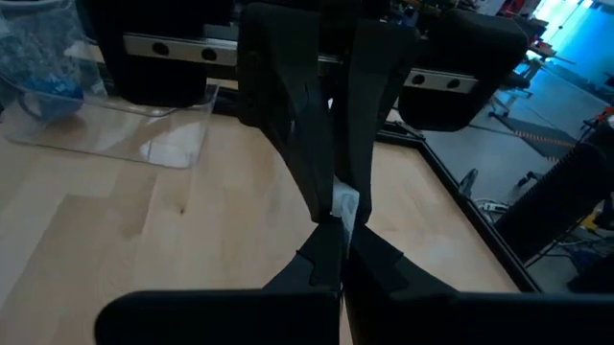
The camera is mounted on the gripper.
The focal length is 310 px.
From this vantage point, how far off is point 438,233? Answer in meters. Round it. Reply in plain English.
The distance from the camera to point 438,233 is 0.50 metres.

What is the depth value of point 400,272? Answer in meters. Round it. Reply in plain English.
The depth at point 400,272 is 0.07 metres.

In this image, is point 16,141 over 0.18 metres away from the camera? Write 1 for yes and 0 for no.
1

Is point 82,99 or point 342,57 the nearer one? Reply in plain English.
Weighing point 82,99 against point 342,57 for camera distance, the nearer is point 342,57.

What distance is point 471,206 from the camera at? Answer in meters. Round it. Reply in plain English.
Point 471,206 is at a depth of 0.57 metres.

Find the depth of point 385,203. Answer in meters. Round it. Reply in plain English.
Point 385,203 appears at a camera distance of 0.52 metres.

